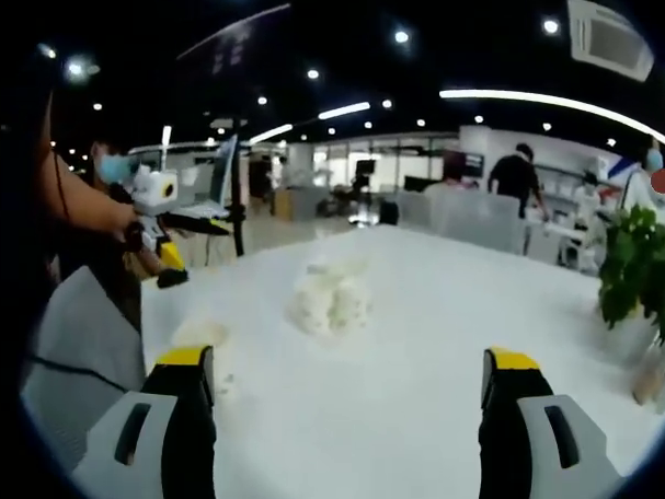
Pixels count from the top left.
Question: Tell me whether the spot at pixel (279, 193) is closer to the camera than the spot at pixel (458, 85). (yes/no)
Answer: no

Question: I'm wondering how far the spot at pixel (458, 85) is from the spot at pixel (355, 248). Report lengths in feet. Roughly is fine.
Answer: Around 12 ft.

Question: Do you think the spot at pixel (369, 275) or the spot at pixel (483, 86) is closer to the camera?
Answer: It looks like the spot at pixel (369, 275) is nearer.

Question: Give me the depth of the spot at pixel (252, 165). Report lengths in feet. Roughly is fine.
Answer: Maybe 17 ft.

Question: how far away is the spot at pixel (355, 248) from the camera in this shot
Report lengths in feet. Roughly is fine.
Answer: Approximately 3 ft.

